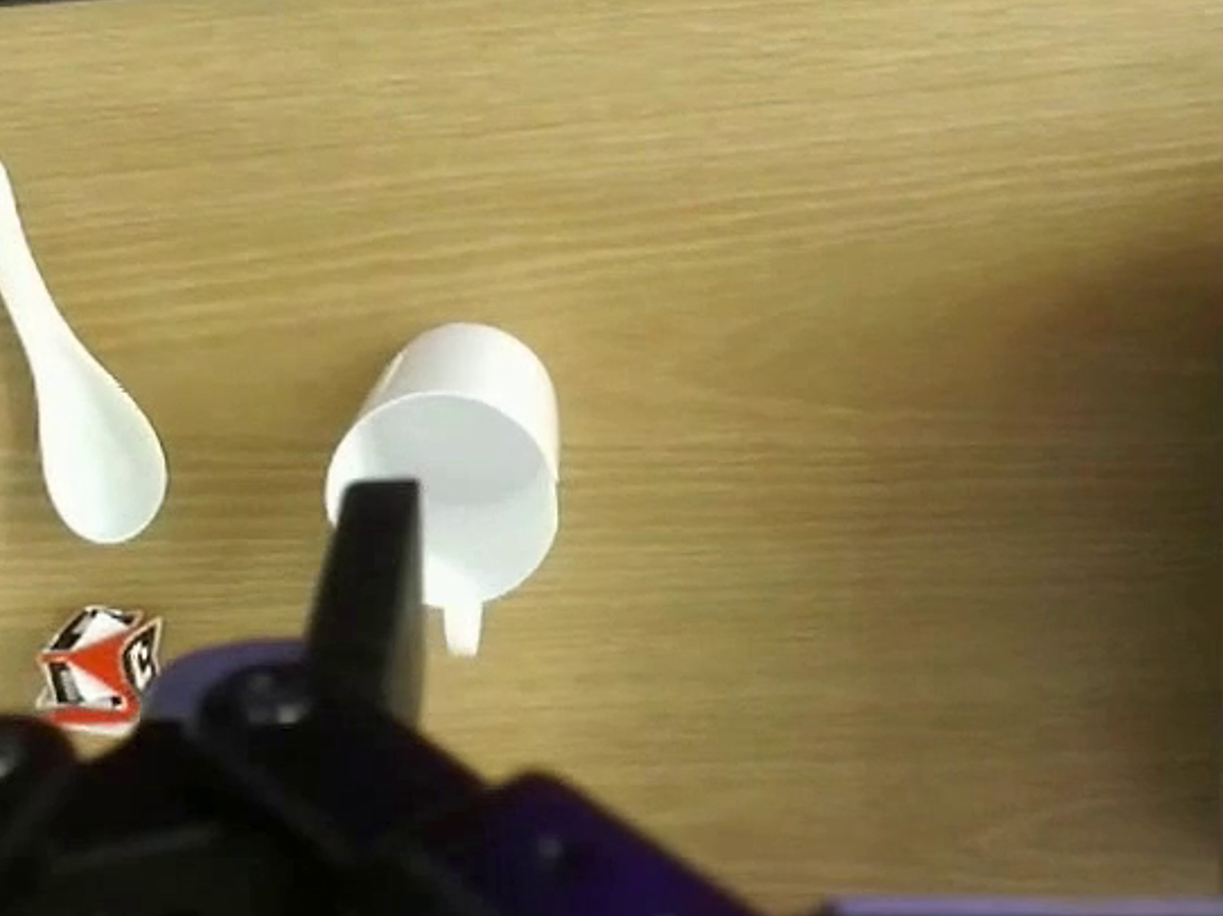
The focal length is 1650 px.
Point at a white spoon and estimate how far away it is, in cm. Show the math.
Location: (107, 477)
Edge pixels: (3, 165), (128, 540)
Size in pixels = √((128 - 3)² + (540 - 165)²) = 395 px
Physical size ≈ 13.9 cm
Distance = focal length × physical size / size in pixels = 1650 × 13.9 / 395 = 58.1 cm
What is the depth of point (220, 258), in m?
0.57
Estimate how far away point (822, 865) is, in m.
0.65
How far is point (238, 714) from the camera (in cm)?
11.3
